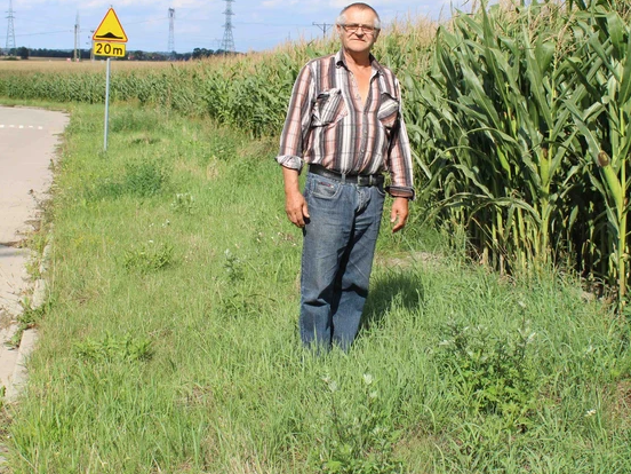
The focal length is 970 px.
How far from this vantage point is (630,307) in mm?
5186

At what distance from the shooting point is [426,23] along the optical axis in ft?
41.4

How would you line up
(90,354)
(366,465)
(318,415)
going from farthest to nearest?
1. (90,354)
2. (318,415)
3. (366,465)

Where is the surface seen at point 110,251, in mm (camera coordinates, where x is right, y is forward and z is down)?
(-1940, 9209, 135)

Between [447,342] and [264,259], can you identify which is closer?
[447,342]

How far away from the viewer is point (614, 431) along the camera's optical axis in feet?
13.3

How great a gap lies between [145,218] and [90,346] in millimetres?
5505

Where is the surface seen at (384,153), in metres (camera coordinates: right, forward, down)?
(0.38, 5.24, -0.45)

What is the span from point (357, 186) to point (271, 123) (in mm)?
14926

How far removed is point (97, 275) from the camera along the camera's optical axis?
26.7ft

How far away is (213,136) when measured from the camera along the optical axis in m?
22.9

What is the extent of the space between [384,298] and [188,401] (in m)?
2.00

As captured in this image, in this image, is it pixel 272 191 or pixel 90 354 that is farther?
pixel 272 191

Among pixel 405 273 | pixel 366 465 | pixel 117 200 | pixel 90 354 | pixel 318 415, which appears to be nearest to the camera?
pixel 366 465

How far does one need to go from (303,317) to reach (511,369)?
133 cm

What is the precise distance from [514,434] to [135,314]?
3.35 m

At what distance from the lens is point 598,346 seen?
483 centimetres

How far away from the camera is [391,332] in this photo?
5563mm

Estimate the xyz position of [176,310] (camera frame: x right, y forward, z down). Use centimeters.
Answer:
(-97, 677, 51)

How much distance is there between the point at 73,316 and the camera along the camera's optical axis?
6.91 metres

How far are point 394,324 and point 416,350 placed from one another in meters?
0.71

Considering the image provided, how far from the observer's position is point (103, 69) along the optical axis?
56.7 meters

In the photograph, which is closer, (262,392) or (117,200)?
(262,392)
